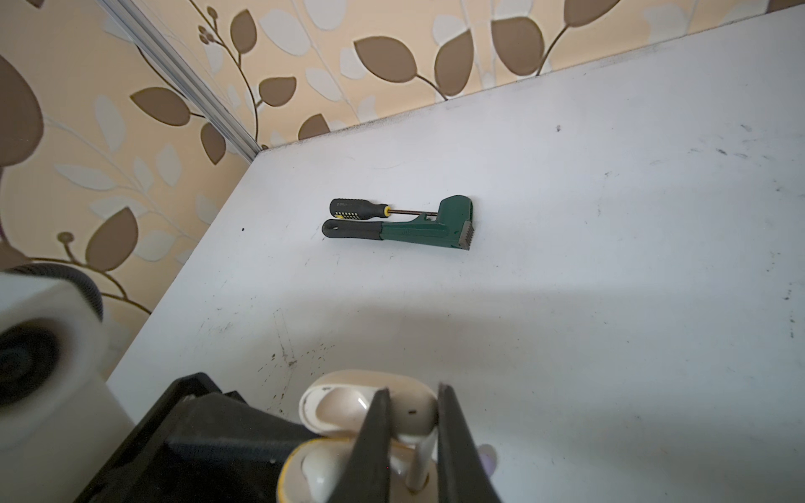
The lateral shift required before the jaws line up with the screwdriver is 94 mm to the left.
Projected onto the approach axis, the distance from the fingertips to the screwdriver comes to 320 mm.
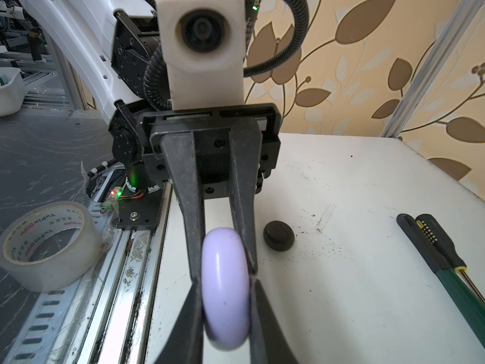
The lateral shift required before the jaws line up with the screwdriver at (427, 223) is 356 mm to the right.
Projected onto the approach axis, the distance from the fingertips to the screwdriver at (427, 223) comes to 226 mm.
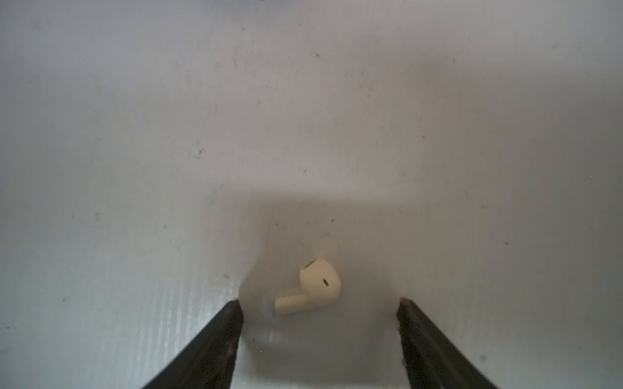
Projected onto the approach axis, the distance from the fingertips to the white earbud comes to 8 mm.
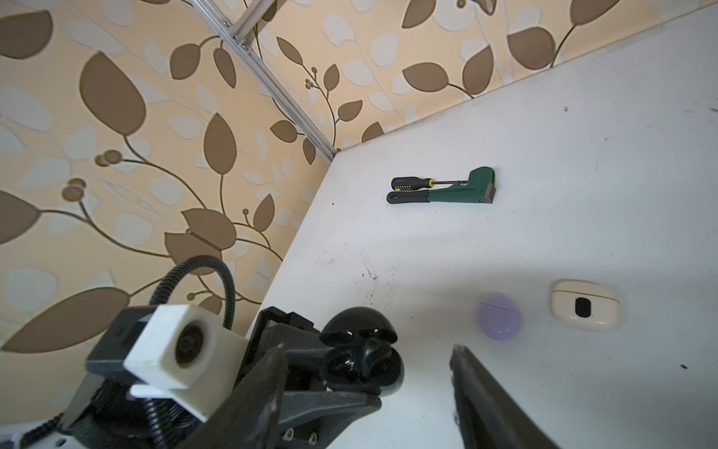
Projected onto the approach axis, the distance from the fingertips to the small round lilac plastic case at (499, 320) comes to 162 mm.
